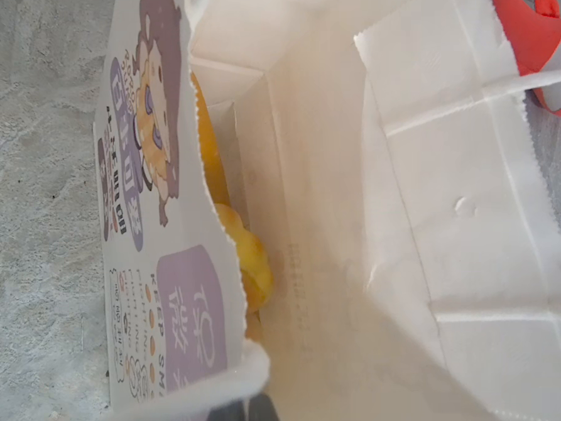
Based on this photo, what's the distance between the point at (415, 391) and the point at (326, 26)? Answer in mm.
191

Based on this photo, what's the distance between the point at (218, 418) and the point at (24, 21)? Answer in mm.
351

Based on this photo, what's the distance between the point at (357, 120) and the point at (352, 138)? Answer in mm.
10

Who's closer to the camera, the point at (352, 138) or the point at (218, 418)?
point at (218, 418)

